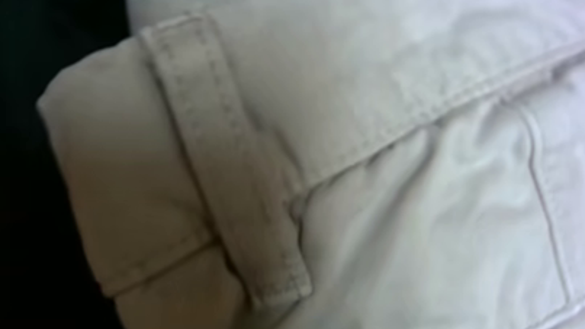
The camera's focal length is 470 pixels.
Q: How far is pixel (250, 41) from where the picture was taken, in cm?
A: It's 8.1 centimetres away.
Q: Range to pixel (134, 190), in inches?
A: About 3.0 inches from the camera.
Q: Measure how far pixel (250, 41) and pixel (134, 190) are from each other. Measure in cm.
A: Just about 3.2 centimetres.
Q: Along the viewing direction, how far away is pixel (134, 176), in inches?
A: Approximately 3.0 inches.
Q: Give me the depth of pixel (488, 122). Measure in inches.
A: Pixel (488, 122) sits about 3.8 inches away.
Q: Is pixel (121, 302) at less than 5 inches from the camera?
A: Yes
